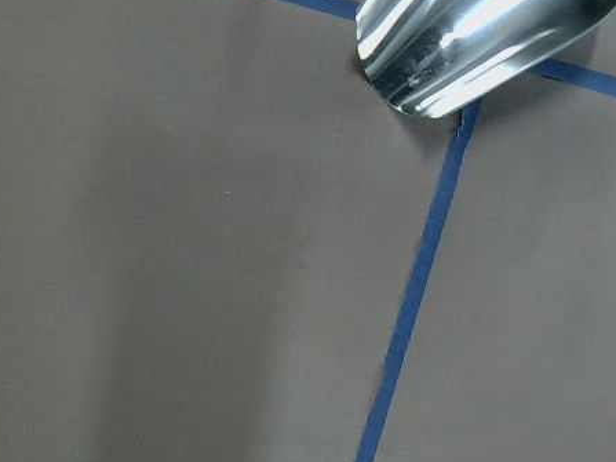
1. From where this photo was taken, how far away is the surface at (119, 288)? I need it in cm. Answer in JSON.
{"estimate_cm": 35.8}
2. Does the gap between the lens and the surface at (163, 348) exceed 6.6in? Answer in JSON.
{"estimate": true}
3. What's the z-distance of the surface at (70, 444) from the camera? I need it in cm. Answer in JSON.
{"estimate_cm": 36.1}
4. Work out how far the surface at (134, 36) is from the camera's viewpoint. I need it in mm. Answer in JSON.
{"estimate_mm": 354}
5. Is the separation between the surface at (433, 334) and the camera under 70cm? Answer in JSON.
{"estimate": true}
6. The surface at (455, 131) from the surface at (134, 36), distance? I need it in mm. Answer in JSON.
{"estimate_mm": 179}
